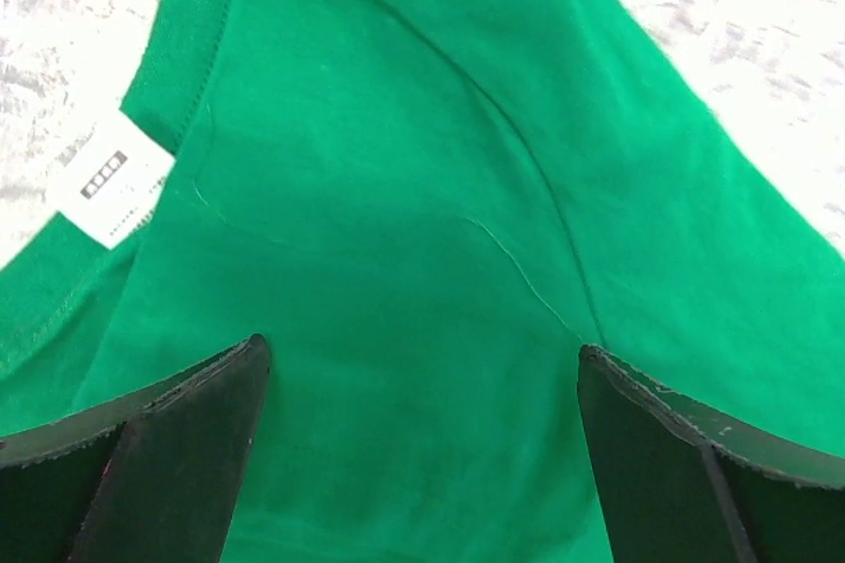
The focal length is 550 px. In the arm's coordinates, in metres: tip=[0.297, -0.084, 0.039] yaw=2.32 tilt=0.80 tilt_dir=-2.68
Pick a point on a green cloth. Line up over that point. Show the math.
Green cloth: pixel (449, 178)
Going straight down, the gripper lands at: (408, 342)
Offset right in the image ≈ 0.012 m
Offset up in the image ≈ 0.049 m
Image right, in the arm's axes = (cos(yaw), sin(yaw)) = (cos(2.32), sin(2.32)) = (-0.681, 0.732)
Image up, in the arm's axes = (-sin(yaw), cos(yaw)) = (-0.732, -0.681)
Move = offset right × image right + offset up × image up = 0.012 × (-0.681, 0.732) + 0.049 × (-0.732, -0.681) = (-0.044, -0.025) m
New position = tip + move = (0.297, -0.084) + (-0.044, -0.025) = (0.253, -0.109) m
Length of the move = √((-0.044)² + (-0.025)²) = 0.051 m
Lined up before moving (within 0.02 m)? 0.051 ≥ 0.02, so no
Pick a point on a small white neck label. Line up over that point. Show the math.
Small white neck label: pixel (106, 189)
Going straight down, the gripper lands at: (408, 342)
Offset right in the image ≈ -0.080 m
Offset up in the image ≈ 0.043 m
Image right, in the arm's axes = (cos(yaw), sin(yaw)) = (cos(2.32), sin(2.32)) = (-0.681, 0.732)
Image up, in the arm's axes = (-sin(yaw), cos(yaw)) = (-0.732, -0.681)
Move = offset right × image right + offset up × image up = -0.080 × (-0.681, 0.732) + 0.043 × (-0.732, -0.681) = (0.023, -0.088) m
New position = tip + move = (0.297, -0.084) + (0.023, -0.088) = (0.320, -0.172) m
Length of the move = √(0.023² + (-0.088)²) = 0.091 m
Lined up before moving (within 0.02 m)? 0.091 ≥ 0.02, so no
